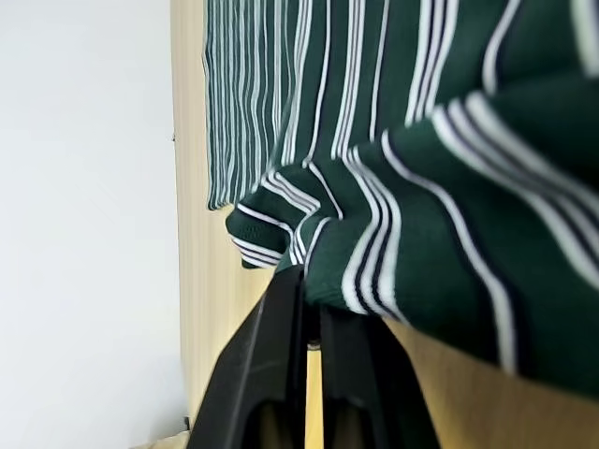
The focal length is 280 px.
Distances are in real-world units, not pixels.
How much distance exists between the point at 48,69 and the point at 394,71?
2.557ft

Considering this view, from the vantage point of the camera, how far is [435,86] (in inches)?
2.99

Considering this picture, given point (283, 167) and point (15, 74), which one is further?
point (15, 74)

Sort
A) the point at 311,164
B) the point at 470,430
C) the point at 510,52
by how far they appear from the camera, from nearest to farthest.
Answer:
1. the point at 510,52
2. the point at 470,430
3. the point at 311,164

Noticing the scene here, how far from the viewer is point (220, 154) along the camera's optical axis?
0.312m

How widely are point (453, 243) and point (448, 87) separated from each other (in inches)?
1.56

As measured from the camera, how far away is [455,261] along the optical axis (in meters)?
0.070

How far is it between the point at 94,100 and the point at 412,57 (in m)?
0.762

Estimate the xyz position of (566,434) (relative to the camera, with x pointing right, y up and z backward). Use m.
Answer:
(0.061, -0.045, -0.064)

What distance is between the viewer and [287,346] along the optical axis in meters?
0.060

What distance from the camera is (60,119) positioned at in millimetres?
590

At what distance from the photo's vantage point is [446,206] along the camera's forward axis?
74 millimetres

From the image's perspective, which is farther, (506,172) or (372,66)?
(372,66)

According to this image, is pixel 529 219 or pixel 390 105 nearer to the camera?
pixel 529 219

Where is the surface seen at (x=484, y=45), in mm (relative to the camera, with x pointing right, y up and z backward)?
(40, 44, -63)

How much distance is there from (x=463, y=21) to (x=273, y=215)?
0.104 meters

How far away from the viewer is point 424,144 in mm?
72

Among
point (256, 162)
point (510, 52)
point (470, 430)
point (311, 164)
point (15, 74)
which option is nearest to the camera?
point (510, 52)

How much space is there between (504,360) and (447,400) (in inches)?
1.14

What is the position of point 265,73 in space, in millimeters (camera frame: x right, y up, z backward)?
(-28, 115, -194)

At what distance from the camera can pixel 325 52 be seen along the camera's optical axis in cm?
11.7

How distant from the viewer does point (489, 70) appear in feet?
0.203

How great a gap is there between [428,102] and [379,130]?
1.9 centimetres
